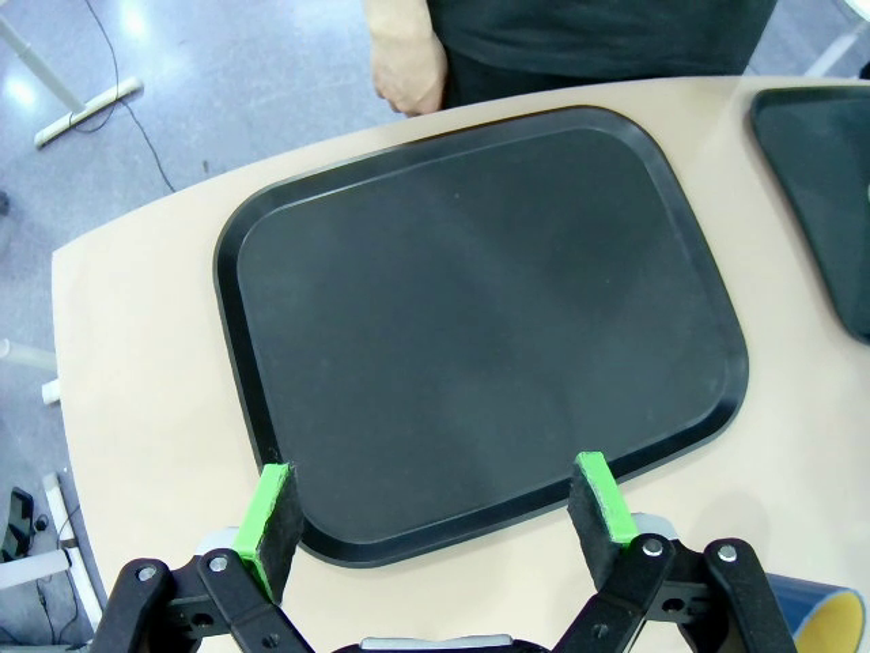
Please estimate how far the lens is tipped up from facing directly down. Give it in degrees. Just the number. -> 12
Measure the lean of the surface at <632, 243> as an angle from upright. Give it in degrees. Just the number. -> 90
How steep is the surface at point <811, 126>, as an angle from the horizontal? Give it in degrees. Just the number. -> 1
